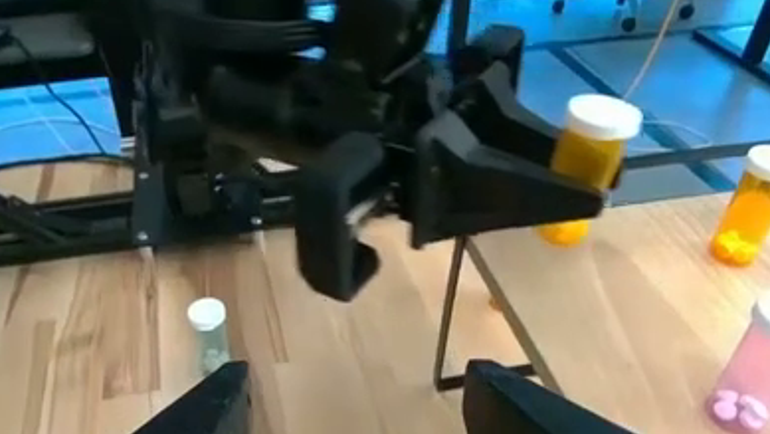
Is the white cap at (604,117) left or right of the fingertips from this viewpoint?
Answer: right
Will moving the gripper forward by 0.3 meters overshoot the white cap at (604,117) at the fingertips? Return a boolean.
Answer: True
